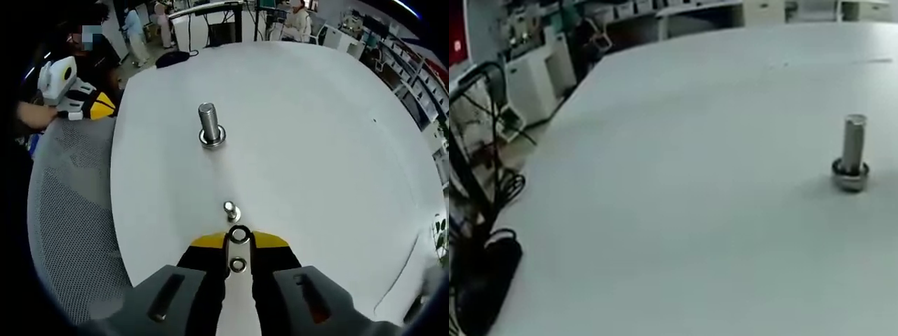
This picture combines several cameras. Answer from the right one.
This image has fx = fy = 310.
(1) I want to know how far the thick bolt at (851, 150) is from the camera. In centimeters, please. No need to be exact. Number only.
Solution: 23
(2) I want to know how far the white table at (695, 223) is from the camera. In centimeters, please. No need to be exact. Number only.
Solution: 26
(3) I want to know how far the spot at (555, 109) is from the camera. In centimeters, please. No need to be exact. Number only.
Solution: 344
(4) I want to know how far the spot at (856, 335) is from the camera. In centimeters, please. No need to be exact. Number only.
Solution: 14
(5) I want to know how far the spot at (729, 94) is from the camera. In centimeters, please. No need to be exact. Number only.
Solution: 49
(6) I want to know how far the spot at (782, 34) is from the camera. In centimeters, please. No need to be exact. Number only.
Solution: 87
